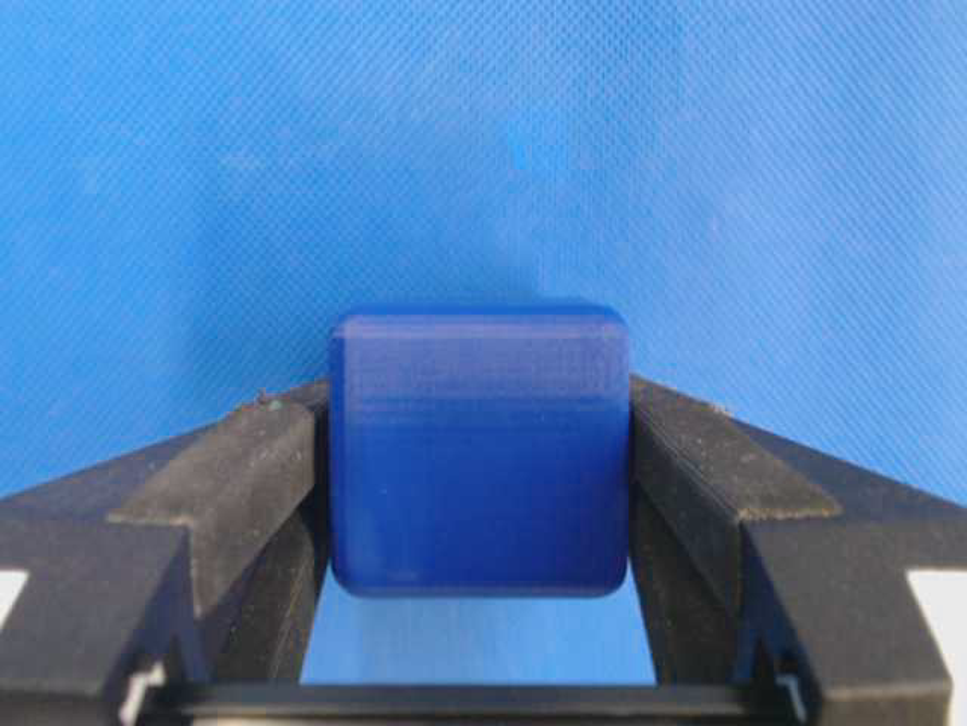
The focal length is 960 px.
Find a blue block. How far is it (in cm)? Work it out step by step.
Position in the image: (479, 448)
Edges: (330, 449), (627, 449)
Apparent span = 627 - 330 = 297 px
Actual span ~ 4.1 cm
Depth = focal length * actual span / apparent span = 960 * 4.1 / 297 = 13.3 cm
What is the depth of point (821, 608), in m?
0.086
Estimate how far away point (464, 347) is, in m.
0.130
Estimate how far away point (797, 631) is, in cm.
8.5
